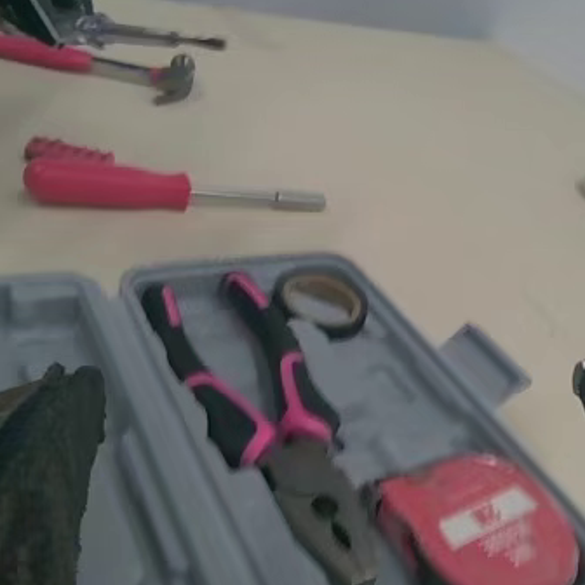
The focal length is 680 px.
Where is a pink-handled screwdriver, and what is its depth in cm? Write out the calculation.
Location: (89, 183)
Endpoints: (24, 179), (325, 200)
Size in the image = sqrt((325 - 24)**2 + (200 - 179)**2) = 302 px
True size ~ 17.2 cm
Depth = focal length * true size / size in the image = 680 * 17.2 / 302 = 38.7 cm
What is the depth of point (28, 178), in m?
0.352
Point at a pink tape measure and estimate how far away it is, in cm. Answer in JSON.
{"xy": [488, 540], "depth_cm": 21.6}
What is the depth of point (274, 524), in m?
0.206
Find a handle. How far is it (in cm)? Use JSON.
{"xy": [239, 430], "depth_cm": 23.0}
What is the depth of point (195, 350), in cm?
26.8
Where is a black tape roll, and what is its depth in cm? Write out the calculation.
Location: (305, 291)
Endpoints: (280, 278), (367, 319)
Size in the image = sqrt((367 - 280)**2 + (319 - 278)**2) = 96 px
True size ~ 4.4 cm
Depth = focal length * true size / size in the image = 680 * 4.4 / 96 = 31.2 cm
